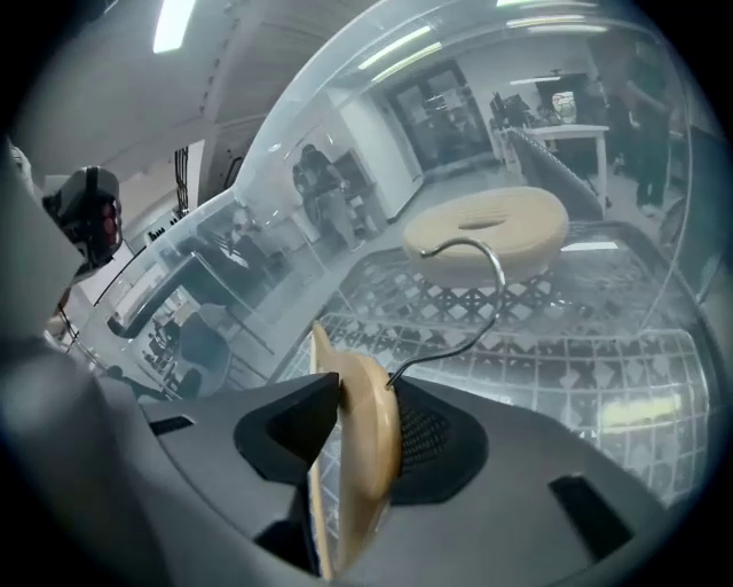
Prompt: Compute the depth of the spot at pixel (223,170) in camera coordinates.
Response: Approx. 2.681 m.

